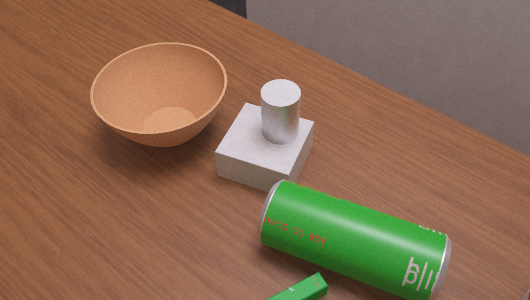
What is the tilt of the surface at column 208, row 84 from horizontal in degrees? 58 degrees
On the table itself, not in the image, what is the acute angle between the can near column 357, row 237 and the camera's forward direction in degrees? 65 degrees
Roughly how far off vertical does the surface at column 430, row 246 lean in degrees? 90 degrees
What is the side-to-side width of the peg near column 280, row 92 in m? 0.033 meters
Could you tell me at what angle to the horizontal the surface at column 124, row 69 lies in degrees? 67 degrees
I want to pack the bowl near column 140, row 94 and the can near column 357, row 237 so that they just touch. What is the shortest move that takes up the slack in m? 0.085 meters
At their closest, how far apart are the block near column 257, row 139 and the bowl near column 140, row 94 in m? 0.017 meters
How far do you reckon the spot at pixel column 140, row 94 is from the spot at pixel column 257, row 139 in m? 0.140 meters
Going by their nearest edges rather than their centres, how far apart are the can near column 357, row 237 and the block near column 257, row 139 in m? 0.006 meters
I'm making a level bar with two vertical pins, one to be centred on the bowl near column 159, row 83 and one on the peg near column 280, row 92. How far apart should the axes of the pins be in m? 0.115 meters
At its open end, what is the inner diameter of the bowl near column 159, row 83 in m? 0.117 meters
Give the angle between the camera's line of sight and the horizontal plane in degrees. 49 degrees
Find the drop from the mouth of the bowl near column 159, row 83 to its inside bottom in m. 0.054 meters
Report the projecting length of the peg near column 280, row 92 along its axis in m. 0.046 meters
